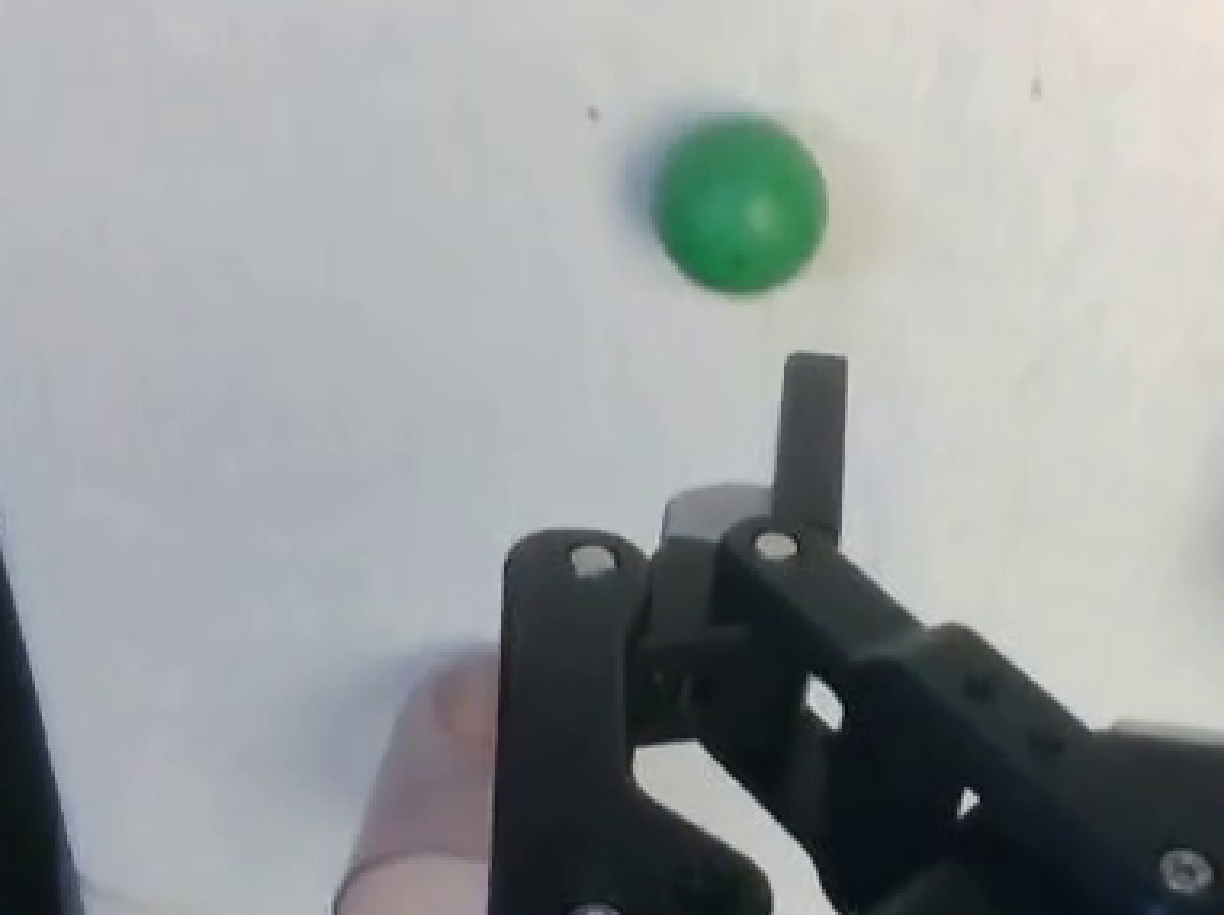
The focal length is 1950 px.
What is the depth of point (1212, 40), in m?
0.49
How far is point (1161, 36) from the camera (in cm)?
48.8
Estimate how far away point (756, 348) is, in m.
0.55
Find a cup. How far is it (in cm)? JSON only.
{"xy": [425, 836], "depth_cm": 55.3}
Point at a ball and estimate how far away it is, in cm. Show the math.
Pixel: (740, 203)
Opposite edges: (738, 113), (738, 293)
Span in the image = 293 - 113 = 180 px
True span ≈ 4.4 cm
Depth = focal length · true span / span in the image = 1950 · 4.4 / 180 = 47.7 cm
